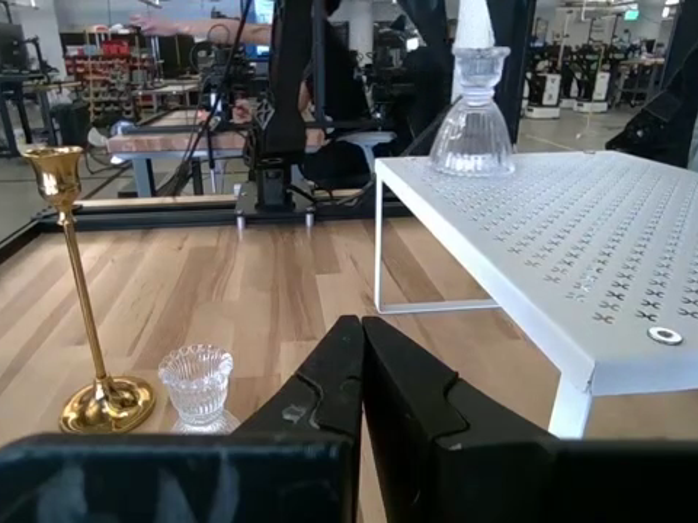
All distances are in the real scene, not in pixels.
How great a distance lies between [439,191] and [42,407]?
338 mm

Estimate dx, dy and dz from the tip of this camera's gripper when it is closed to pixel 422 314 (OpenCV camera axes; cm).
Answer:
(7.2, 3.5, 38.3)

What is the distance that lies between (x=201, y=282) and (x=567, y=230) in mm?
423

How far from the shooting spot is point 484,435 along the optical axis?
0.192 ft

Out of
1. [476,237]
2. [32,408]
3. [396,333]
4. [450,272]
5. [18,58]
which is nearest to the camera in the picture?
[396,333]

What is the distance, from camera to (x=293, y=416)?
62 mm

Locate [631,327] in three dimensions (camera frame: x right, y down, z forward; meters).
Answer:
(0.094, 0.022, 0.162)

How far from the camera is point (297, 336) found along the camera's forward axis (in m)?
0.448

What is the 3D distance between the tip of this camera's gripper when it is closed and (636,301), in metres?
0.124

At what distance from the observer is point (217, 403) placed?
25.0cm

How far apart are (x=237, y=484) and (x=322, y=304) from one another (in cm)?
47.6

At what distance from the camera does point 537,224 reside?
0.885 feet

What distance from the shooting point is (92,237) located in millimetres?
704

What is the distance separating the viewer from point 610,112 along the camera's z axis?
3.813 metres

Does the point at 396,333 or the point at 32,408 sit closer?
the point at 396,333

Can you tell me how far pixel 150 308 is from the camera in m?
0.499

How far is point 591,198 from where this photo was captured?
0.319 meters

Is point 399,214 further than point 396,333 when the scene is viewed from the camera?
Yes

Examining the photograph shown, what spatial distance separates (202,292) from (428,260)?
0.288 metres

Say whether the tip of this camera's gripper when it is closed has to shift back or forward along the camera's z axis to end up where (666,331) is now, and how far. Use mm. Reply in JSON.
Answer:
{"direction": "forward", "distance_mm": 50}

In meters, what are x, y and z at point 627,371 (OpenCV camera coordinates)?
(0.085, 0.034, 0.149)

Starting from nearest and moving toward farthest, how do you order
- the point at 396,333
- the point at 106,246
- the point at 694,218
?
the point at 396,333 → the point at 694,218 → the point at 106,246

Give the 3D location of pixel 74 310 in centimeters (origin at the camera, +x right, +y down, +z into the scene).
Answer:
(-29.8, 5.3, 49.0)

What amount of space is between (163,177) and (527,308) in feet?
6.588

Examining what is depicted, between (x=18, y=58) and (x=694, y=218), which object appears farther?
(x=18, y=58)

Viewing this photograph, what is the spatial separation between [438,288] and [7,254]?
1.916 feet

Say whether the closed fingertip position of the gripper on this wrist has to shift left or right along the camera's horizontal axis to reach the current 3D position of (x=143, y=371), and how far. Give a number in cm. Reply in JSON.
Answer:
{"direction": "left", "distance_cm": 18.1}
